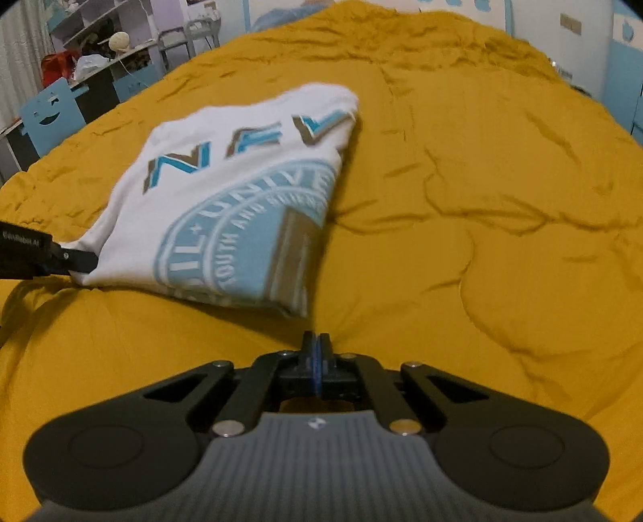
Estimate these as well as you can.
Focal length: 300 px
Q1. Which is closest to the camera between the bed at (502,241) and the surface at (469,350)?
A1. surface at (469,350)

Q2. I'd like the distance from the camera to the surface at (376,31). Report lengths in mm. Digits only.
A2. 867

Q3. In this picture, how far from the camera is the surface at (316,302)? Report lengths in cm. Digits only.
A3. 15.2

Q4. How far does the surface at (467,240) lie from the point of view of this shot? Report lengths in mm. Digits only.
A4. 168

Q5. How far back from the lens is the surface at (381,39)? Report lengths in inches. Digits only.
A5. 33.7

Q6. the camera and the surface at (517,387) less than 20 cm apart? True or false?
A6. true

